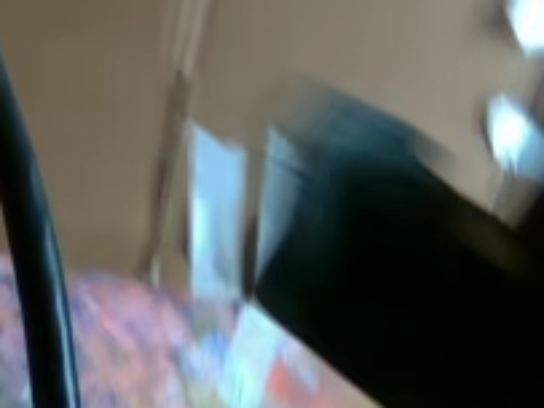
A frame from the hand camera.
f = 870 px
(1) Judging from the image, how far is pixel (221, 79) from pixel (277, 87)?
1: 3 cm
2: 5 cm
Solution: 2: 5 cm
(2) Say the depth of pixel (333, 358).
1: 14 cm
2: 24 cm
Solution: 2: 24 cm
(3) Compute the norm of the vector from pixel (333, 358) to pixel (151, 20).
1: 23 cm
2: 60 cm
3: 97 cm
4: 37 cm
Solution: 2: 60 cm
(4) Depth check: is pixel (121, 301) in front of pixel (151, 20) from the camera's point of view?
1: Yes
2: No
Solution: 2: No
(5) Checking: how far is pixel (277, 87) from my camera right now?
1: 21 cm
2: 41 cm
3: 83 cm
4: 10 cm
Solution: 3: 83 cm
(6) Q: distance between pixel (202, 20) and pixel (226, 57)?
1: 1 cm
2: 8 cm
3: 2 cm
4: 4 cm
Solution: 4: 4 cm
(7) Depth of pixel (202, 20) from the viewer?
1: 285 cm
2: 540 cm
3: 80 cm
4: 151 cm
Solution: 3: 80 cm
